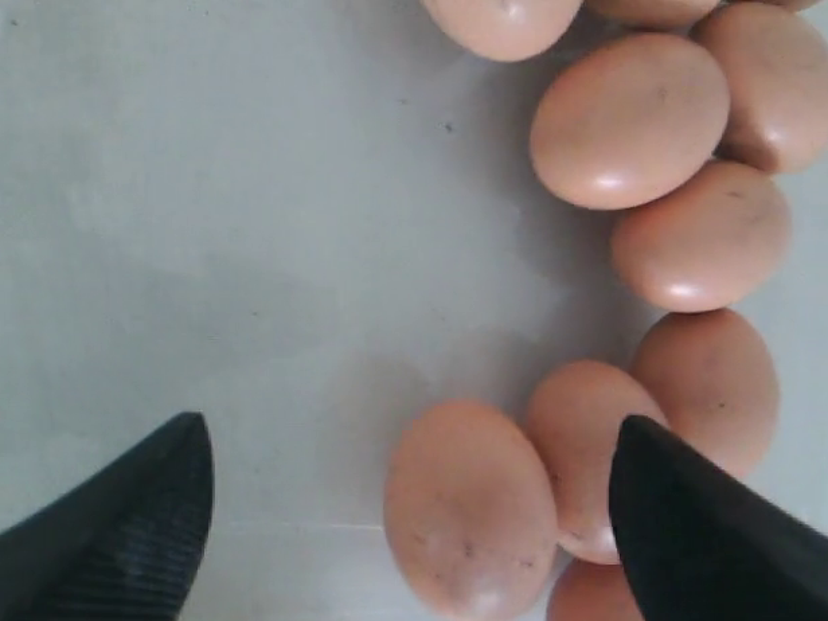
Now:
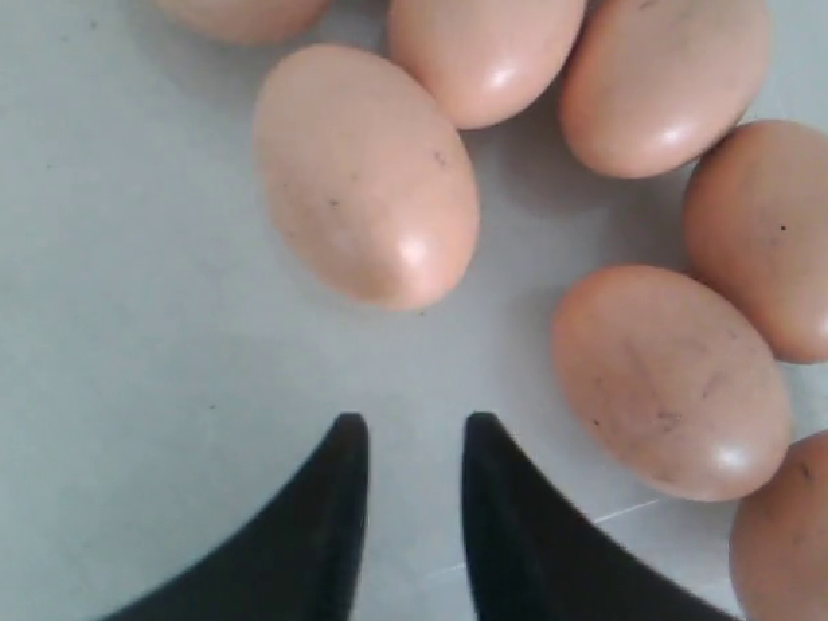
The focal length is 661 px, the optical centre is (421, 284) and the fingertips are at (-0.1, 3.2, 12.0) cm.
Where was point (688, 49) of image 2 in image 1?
[746, 244]
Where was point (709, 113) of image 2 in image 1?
[720, 293]
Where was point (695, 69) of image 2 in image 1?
[736, 260]
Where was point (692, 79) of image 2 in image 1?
[729, 266]
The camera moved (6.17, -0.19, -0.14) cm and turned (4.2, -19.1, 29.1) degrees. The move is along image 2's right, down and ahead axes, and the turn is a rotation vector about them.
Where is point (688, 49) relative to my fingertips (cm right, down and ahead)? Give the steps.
Match in image 1: (746, 244)
Lens distortion: small
With the camera's turn undone = (746, 244) rotated by (-4.2, 19.1, -29.1) degrees = (999, 33)
Parallax in x = 999 - 688 = 311 px
Pixels from centre = 999 - 421 = 578 px
Depth = (focal length * move right - pixels from centre * move ahead) / parallax = (661 * 6.17 - 578 * (-0.14)) / 311 = (4078.37 - (-80.92)) / 311 = 4159.29 / 311 = 13.4 cm
Right of the camera = (x - centre x) * depth / focal length = (688 - 421) * 13.4 / 661 = 5.4 cm
Down from the camera = (y - centre y) * depth / focal length = (49 - 284) * 13.4 / 661 = -4.8 cm
Offset = (right, down, depth) - fingertips = (5.4, -4.8, 13.4) - (-0.1, 3.2, 12.0) = (5.5, -8.0, 1.4) cm
If I closed now, would that point be between the fingertips? no
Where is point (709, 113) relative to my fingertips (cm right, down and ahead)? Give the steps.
Match in image 1: (720, 293)
Lens distortion: small
With the camera's turn undone = (720, 293) rotated by (-4.2, 19.1, -29.1) degrees = (1001, 102)
Parallax in x = 1001 - 709 = 292 px
Pixels from centre = 1001 - 421 = 580 px
Depth = (focal length * move right - pixels from centre * move ahead) / parallax = (661 * 6.17 - 580 * (-0.14)) / 292 = (4078.37 - (-81.2)) / 292 = 4159.57 / 292 = 14.2 cm
Right of the camera = (x - centre x) * depth / focal length = (709 - 421) * 14.2 / 661 = 6.2 cm
Down from the camera = (y - centre y) * depth / focal length = (113 - 284) * 14.2 / 661 = -3.7 cm
Offset = (right, down, depth) - fingertips = (6.2, -3.7, 14.2) - (-0.1, 3.2, 12.0) = (6.3, -6.9, 2.2) cm
If I closed now, would that point be between the fingertips? no
